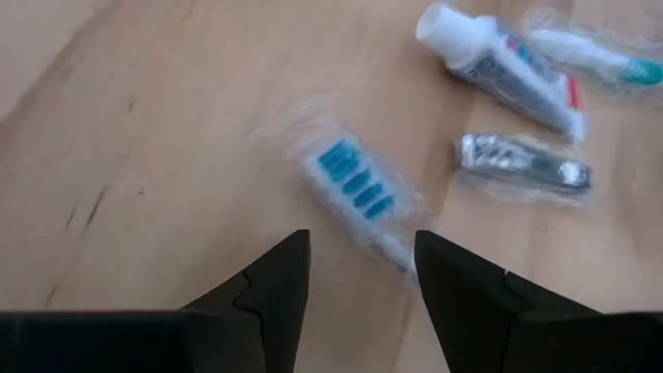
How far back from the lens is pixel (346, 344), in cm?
11.1 cm
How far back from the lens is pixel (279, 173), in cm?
11.4 cm
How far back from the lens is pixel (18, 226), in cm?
8.8 cm
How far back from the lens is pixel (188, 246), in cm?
10.1 cm
